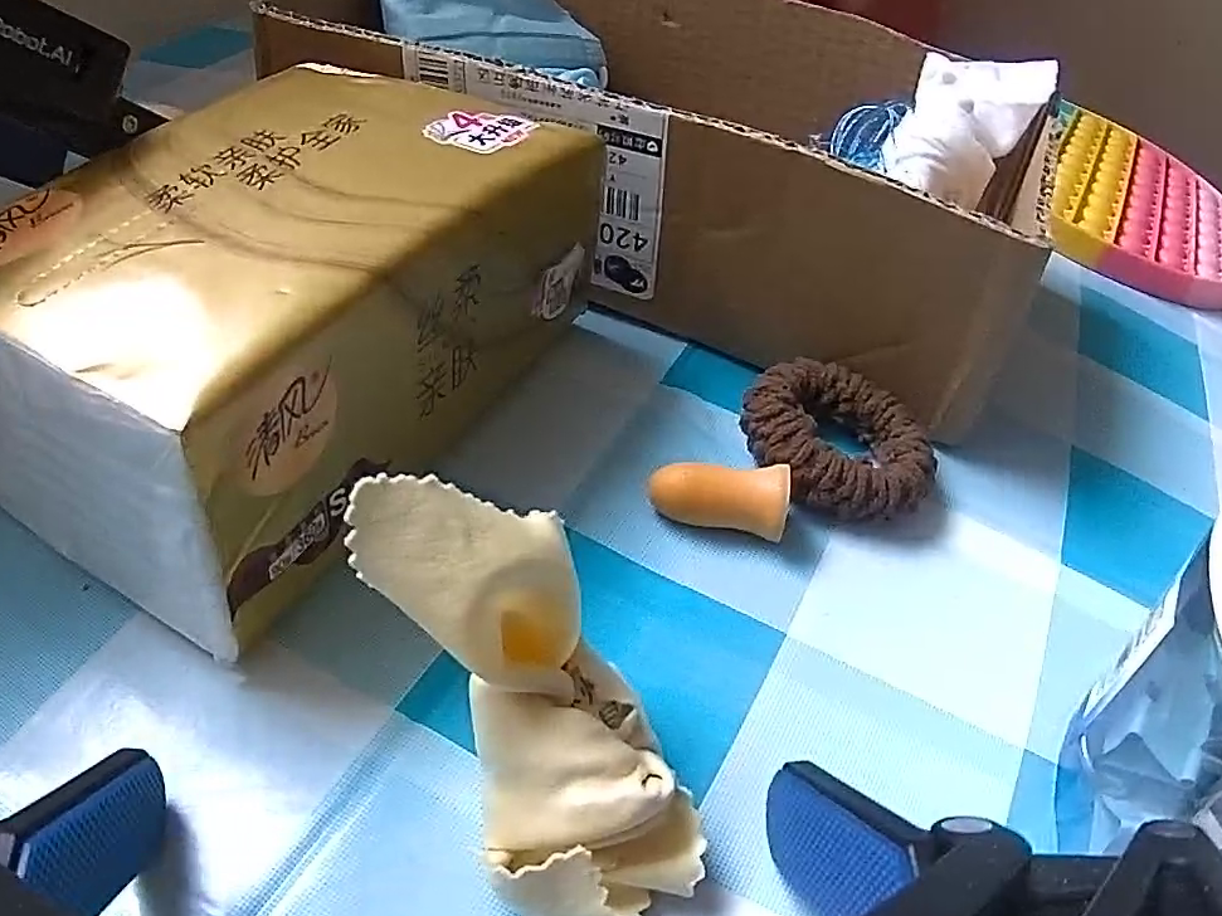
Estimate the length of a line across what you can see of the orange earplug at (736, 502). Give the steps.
Physical size: about 3.0 cm
Endpoints: (649, 501), (792, 503)
Size in the image = sqrt((792 - 649)^2 + (503 - 501)^2) = 143 px
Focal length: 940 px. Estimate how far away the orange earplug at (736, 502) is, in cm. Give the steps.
Distance = focal length * physical size / size in the image = 940 * 3.0 / 143 = 19.7 cm
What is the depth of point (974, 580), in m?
0.192
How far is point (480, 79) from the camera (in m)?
0.219
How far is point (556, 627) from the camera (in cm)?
11.8
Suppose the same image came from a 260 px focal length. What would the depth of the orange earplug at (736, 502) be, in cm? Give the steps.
Distance = focal length * physical size / size in the image = 260 * 3.0 / 143 = 5.5 cm
